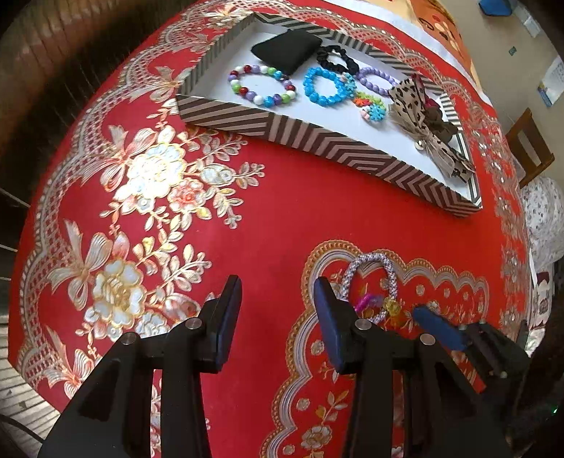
(1) Give the 3D distance separating the spot at pixel column 352, row 311 and the spot at pixel column 184, row 333. I need it in inches. Reply in plain English.
Solution: As the crow flies, the spot at pixel column 352, row 311 to the spot at pixel column 184, row 333 is 2.7 inches.
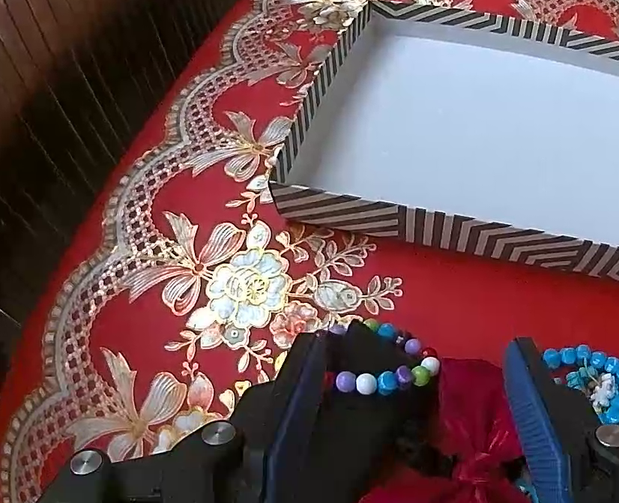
(2) Give the 3D distance separating the spot at pixel column 188, row 297 and the spot at pixel column 90, row 157. I need it in inches. Reply in plain English.
Solution: As the crow flies, the spot at pixel column 188, row 297 to the spot at pixel column 90, row 157 is 11.5 inches.
